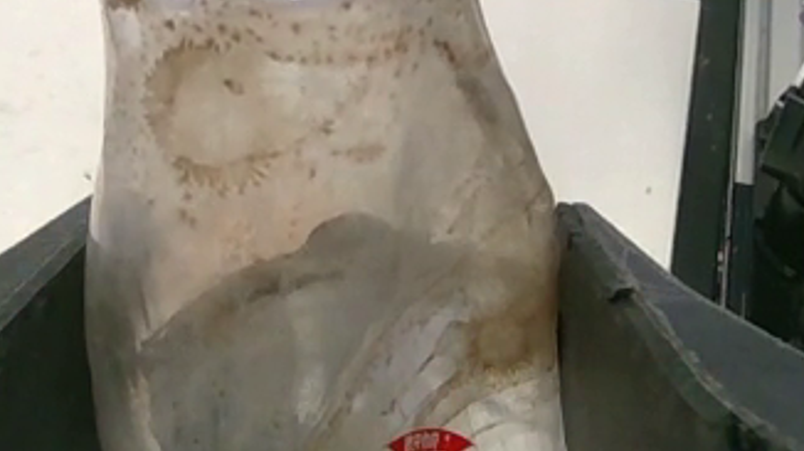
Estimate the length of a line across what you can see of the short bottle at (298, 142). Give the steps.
True size ≈ 4.4 cm
Edge pixels: (100, 168), (519, 115)
Size in the image = √((519 − 100)² + (168 − 115)²) = 422 px
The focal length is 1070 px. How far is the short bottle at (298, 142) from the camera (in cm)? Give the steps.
Distance = focal length × true size / size in the image = 1070 × 4.4 / 422 = 11.2 cm
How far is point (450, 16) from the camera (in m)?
0.104
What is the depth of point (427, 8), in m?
0.100
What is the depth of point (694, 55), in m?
0.759
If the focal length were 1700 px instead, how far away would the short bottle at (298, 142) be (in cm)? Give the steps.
Distance = focal length × true size / size in the image = 1700 × 4.4 / 422 = 17.7 cm
